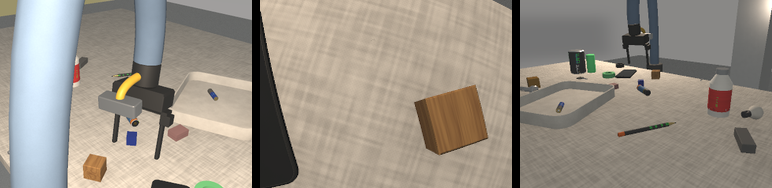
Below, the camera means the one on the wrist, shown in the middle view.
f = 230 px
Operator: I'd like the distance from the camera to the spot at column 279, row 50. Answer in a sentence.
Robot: The range from the camera to the spot at column 279, row 50 is 0.162 metres.
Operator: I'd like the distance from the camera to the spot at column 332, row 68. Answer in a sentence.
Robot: The range from the camera to the spot at column 332, row 68 is 0.163 metres.
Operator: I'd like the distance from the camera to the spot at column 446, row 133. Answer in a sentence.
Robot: The range from the camera to the spot at column 446, row 133 is 0.130 metres.
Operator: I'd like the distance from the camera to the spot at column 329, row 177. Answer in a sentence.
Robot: The range from the camera to the spot at column 329, row 177 is 0.155 metres.
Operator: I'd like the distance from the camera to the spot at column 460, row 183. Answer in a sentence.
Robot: The range from the camera to the spot at column 460, row 183 is 0.162 metres.
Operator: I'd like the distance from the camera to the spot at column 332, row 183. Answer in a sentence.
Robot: The range from the camera to the spot at column 332, row 183 is 0.155 metres.
